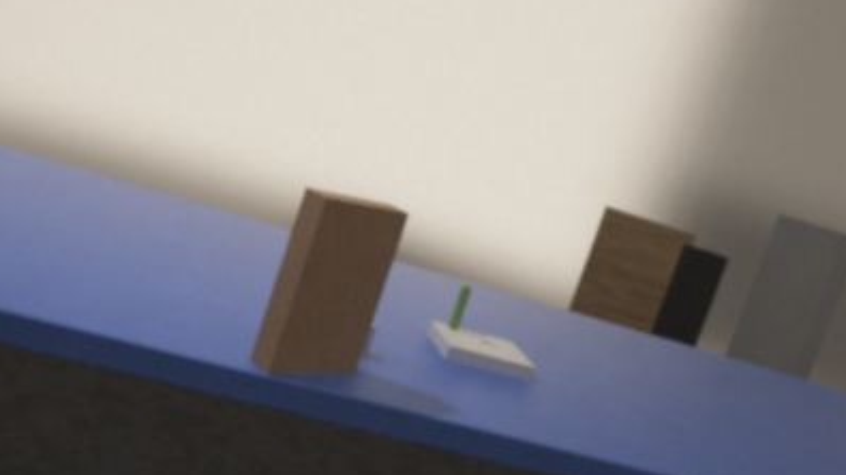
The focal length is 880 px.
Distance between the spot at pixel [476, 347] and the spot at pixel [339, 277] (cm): 30.7 centimeters
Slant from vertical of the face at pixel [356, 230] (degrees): 0 degrees
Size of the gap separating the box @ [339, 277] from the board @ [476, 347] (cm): 18.6 centimeters
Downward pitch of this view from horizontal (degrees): 8 degrees
